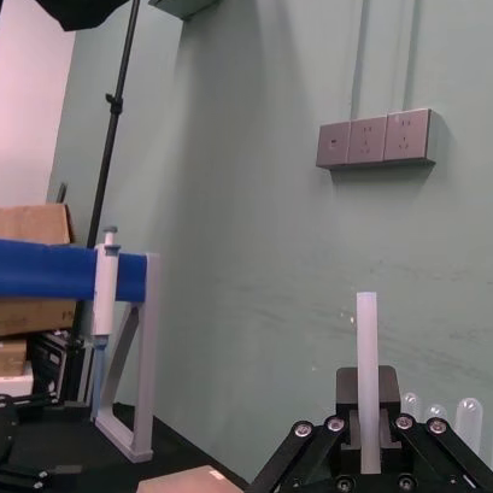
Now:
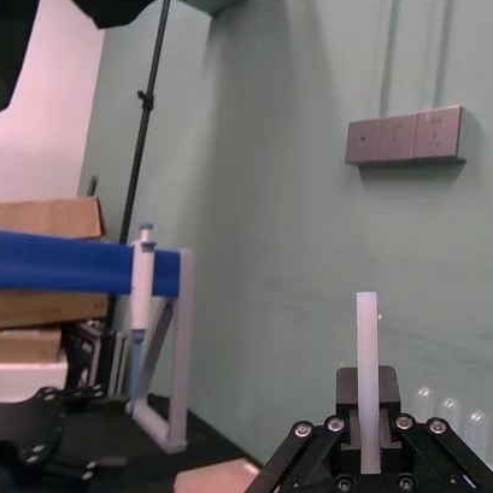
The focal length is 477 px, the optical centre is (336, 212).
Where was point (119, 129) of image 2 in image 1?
[89, 134]
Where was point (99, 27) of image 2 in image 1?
[65, 29]
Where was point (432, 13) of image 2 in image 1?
[401, 18]
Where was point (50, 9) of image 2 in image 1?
[14, 10]
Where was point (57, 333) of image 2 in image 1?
[22, 344]
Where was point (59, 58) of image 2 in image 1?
[26, 62]
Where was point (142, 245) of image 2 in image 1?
[106, 248]
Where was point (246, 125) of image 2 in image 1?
[218, 130]
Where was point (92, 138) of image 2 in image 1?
[61, 143]
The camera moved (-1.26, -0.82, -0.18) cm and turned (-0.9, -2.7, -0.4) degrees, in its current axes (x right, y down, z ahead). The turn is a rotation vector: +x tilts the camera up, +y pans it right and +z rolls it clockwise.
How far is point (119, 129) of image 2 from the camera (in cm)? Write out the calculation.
Match in image 1: (89, 134)
Lens distortion: small
Corrected for the turn = (89, 134) rotated by (0.9, 2.7, 0.4) degrees = (117, 127)
Disparity in x = 117 - 119 = -2 px, too small to triangulate
Estimated depth: about 219.4 cm
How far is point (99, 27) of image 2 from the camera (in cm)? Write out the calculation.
Match in image 1: (65, 29)
Lens distortion: small
Corrected for the turn = (65, 29) rotated by (0.9, 2.7, 0.4) degrees = (94, 23)
Disparity in x = 94 - 99 = -5 px, too small to triangulate
Estimated depth: about 123.7 cm
